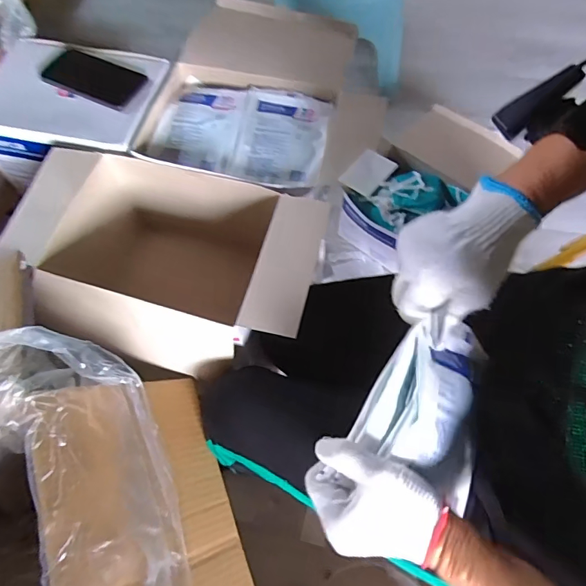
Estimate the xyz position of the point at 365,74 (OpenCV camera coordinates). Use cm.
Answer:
(23.3, -70.2, 140.3)

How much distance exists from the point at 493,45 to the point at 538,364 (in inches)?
70.72

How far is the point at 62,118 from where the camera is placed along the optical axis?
0.647m

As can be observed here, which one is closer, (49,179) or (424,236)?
(424,236)

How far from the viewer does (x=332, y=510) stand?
1.115 feet

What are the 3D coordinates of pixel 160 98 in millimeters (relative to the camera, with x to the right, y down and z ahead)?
(-199, -291, 654)

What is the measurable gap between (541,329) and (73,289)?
0.525 m

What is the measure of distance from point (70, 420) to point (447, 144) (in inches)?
43.57

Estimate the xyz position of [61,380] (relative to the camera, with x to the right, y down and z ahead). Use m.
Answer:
(-0.241, 0.091, 0.455)

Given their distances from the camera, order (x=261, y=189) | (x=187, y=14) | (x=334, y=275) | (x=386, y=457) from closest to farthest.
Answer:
(x=386, y=457) → (x=261, y=189) → (x=334, y=275) → (x=187, y=14)

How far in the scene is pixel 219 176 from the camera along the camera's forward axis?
591 mm

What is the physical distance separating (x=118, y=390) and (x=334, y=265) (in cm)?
77.9

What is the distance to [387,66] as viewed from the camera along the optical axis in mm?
1407

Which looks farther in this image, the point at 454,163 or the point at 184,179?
the point at 454,163

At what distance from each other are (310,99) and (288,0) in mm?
738

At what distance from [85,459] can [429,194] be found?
90.6cm

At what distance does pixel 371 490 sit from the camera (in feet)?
1.084

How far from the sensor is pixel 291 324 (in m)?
0.495

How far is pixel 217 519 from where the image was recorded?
495mm

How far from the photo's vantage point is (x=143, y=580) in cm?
38.7

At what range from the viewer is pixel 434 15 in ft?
5.302

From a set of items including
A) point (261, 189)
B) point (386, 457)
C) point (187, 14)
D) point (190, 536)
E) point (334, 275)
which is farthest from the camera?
point (187, 14)

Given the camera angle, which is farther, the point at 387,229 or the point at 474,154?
the point at 474,154
